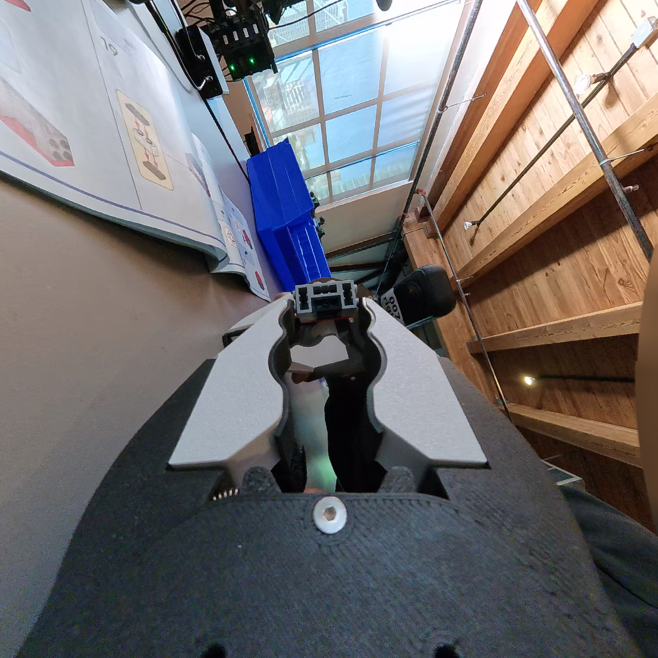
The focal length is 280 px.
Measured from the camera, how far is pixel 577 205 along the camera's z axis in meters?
2.553

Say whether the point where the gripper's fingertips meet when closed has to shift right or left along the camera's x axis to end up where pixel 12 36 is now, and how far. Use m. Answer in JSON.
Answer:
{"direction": "left", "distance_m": 0.113}

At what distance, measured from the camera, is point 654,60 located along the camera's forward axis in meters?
1.854

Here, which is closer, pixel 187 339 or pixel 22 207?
pixel 22 207

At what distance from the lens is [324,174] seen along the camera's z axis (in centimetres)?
402.6

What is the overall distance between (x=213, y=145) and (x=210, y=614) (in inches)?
17.29

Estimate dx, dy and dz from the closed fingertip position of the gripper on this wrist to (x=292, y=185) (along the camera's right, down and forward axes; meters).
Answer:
(-0.066, -0.244, 0.349)

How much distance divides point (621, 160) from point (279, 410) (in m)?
3.008

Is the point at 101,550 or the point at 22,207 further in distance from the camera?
the point at 22,207

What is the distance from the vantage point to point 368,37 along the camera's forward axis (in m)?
2.487

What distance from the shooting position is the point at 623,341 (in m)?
2.639

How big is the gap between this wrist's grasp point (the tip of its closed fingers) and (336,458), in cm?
30.9

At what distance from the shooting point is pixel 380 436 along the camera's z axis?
7.1 centimetres

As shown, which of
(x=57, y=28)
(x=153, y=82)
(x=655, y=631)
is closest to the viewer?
(x=57, y=28)

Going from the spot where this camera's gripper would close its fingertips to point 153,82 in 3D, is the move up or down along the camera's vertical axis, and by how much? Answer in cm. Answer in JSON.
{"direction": "up", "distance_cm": 13.0}

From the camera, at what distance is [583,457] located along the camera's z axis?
11.508 ft

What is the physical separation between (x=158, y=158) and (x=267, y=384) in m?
0.147

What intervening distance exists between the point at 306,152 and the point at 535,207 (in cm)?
269.7

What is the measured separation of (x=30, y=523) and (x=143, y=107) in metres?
0.189

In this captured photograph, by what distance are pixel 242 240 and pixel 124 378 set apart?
0.904 feet

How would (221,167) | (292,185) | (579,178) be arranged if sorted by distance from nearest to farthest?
1. (221,167)
2. (292,185)
3. (579,178)

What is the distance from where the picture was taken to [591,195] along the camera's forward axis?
2420 millimetres

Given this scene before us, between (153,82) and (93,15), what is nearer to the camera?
(93,15)

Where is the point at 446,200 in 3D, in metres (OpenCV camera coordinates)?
(1.870, -2.056, 4.410)

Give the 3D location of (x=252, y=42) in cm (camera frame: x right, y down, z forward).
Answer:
(-30.7, -114.4, 110.1)

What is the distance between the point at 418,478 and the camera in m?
0.066

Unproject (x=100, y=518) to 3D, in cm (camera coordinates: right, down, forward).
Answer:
(-4.4, 3.7, 5.3)
